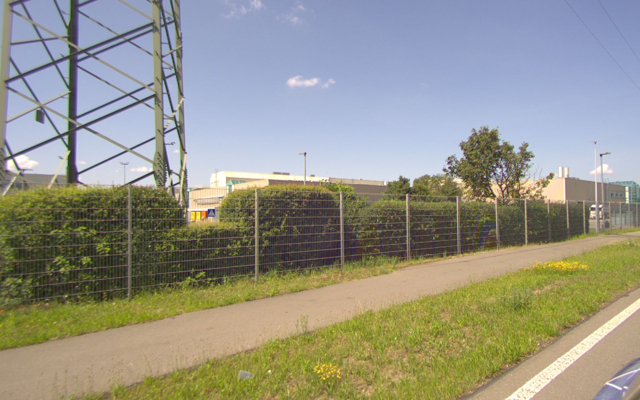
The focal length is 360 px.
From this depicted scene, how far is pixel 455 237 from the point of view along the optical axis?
13032 mm

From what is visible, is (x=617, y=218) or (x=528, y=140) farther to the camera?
(x=617, y=218)

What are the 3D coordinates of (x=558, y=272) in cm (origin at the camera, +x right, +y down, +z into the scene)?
(540, 157, 811)

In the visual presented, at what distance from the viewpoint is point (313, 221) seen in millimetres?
9621

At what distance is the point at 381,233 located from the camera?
427 inches

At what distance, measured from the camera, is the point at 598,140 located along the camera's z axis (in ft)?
99.4

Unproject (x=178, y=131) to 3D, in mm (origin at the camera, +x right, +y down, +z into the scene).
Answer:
(-5057, -2359, 13081)

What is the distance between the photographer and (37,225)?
681 cm

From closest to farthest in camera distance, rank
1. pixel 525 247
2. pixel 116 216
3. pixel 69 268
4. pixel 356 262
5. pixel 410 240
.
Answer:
pixel 69 268
pixel 116 216
pixel 356 262
pixel 410 240
pixel 525 247

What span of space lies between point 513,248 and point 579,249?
220 centimetres

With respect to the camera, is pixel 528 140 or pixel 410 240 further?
pixel 528 140

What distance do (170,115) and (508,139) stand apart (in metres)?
13.4

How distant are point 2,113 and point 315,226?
8.06 meters

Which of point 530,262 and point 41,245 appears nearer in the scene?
point 41,245

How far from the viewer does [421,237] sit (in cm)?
1192

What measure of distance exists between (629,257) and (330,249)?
8.11 metres

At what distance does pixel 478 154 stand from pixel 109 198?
14.9m

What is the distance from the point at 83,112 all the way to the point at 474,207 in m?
14.3

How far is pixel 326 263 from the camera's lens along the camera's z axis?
32.7 feet

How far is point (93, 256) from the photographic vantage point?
7.06 metres

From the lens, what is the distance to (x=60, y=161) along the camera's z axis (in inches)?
467

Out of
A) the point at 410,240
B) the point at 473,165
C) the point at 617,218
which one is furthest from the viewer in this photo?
the point at 617,218

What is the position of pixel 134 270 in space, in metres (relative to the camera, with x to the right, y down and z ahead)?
(-3.76, 1.38, 7.43)
